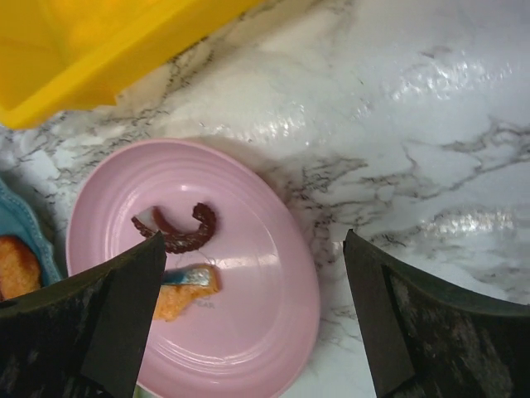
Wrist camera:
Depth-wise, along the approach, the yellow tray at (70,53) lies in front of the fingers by 164 mm.
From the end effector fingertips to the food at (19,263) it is 252 mm.
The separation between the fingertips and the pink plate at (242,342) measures 128 mm.
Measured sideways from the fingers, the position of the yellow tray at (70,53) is 143 mm to the left.
